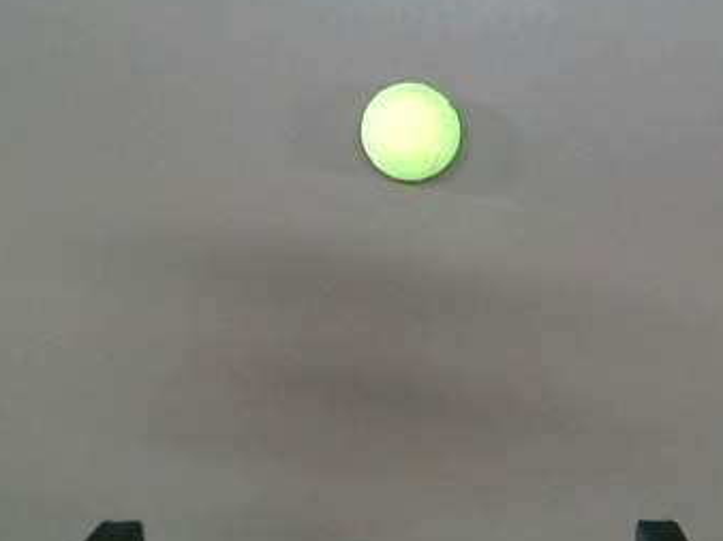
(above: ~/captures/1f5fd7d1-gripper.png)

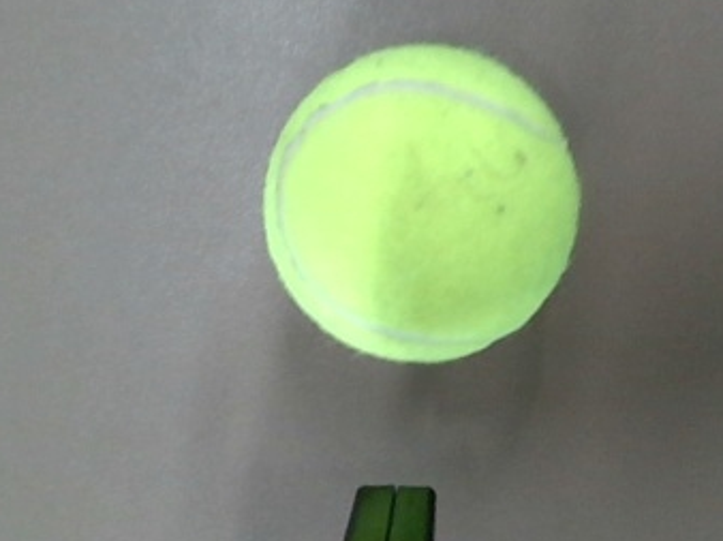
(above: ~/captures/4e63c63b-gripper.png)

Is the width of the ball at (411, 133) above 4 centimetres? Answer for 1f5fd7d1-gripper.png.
yep
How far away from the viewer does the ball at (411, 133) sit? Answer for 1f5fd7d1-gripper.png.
The camera is 54.7 centimetres from the ball at (411, 133).
